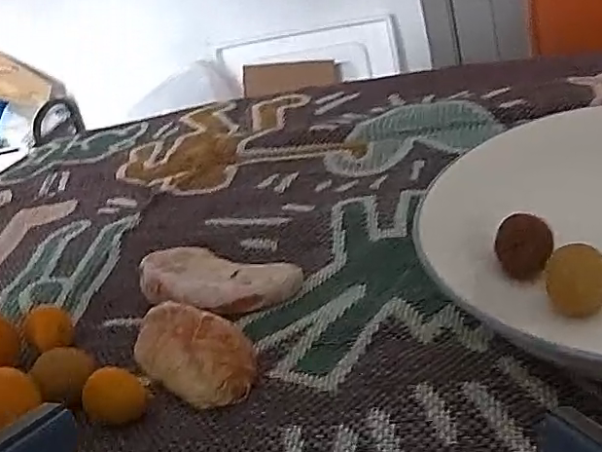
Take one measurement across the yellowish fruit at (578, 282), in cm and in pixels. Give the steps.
Physical size ≈ 2.7 cm
Edge pixels: (578, 244), (578, 318)
Apparent size = 318 - 244 = 74 px
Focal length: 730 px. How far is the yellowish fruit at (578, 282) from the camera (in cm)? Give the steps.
Depth = focal length · physical size / apparent size = 730 · 2.7 / 74 = 26.6 cm
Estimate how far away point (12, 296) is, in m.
0.381
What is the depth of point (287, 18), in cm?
177.5
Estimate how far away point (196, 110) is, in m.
0.616
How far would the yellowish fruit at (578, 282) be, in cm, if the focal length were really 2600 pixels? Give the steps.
Depth = focal length · physical size / apparent size = 2600 · 2.7 / 74 = 94.9 cm
